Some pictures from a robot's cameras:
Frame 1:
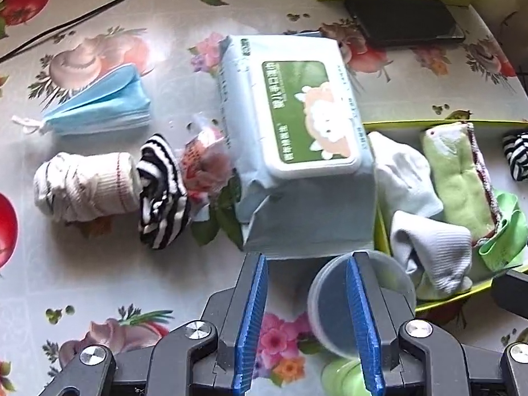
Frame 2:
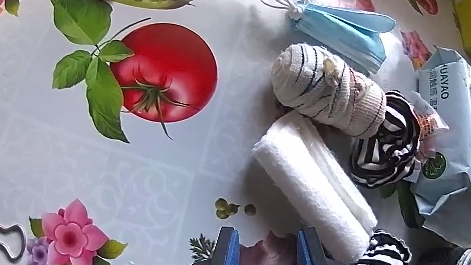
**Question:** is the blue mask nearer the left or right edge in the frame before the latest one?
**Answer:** left

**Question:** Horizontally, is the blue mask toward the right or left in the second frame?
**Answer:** right

